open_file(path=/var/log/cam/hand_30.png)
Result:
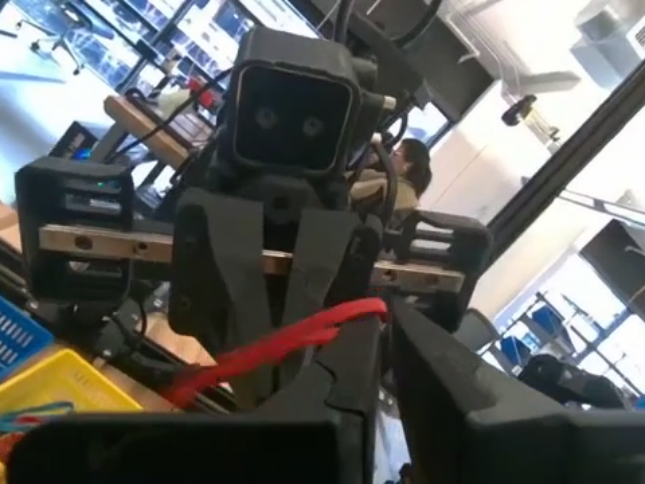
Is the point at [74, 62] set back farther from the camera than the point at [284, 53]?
Yep.
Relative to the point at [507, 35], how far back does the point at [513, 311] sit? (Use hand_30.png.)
Around 0.5 m.
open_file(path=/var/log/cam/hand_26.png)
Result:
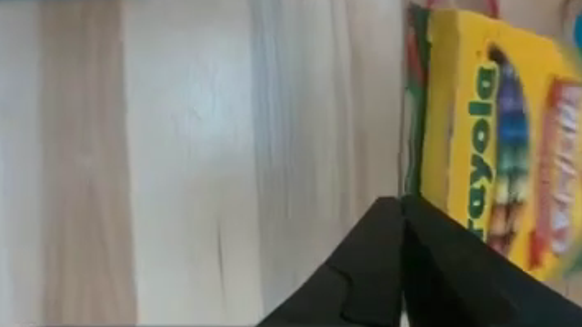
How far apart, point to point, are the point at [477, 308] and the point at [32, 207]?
Around 0.2 m.
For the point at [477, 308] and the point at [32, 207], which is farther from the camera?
The point at [32, 207].
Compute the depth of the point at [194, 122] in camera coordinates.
Around 0.2 m.
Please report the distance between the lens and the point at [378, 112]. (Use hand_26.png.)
Around 0.2 m.
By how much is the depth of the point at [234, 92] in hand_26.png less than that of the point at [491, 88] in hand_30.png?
3.9 m.
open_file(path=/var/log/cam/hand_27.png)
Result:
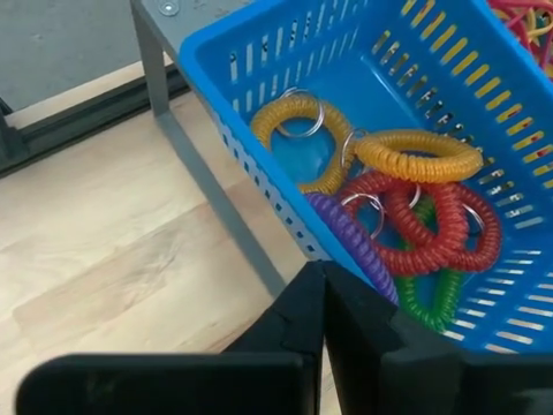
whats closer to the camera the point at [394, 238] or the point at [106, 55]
The point at [394, 238].
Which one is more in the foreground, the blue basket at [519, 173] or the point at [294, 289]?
The point at [294, 289].
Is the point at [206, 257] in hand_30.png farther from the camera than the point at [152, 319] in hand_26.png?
Nope.
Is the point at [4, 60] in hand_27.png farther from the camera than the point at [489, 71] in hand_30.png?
Nope.
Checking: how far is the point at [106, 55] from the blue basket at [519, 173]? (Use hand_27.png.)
Around 1.1 m.
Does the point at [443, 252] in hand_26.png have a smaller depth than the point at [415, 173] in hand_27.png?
Yep.
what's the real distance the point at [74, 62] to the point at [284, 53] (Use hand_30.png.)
Around 4.6 m.
